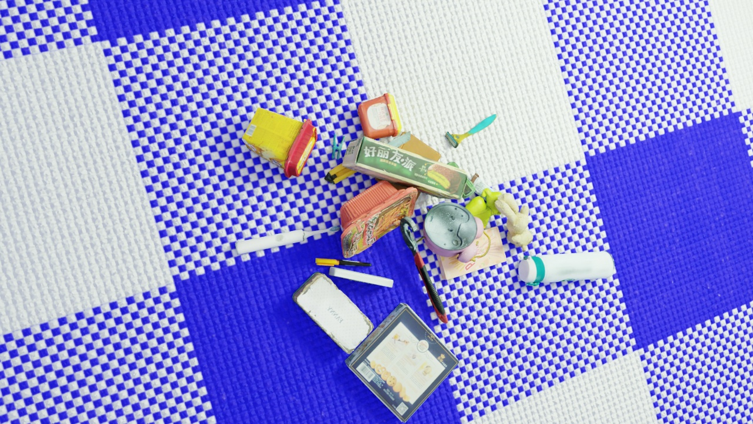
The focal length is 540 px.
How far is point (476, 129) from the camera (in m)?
1.235
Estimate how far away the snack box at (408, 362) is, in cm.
117.6
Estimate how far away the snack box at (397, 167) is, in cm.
112.3
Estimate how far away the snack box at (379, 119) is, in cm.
116.8
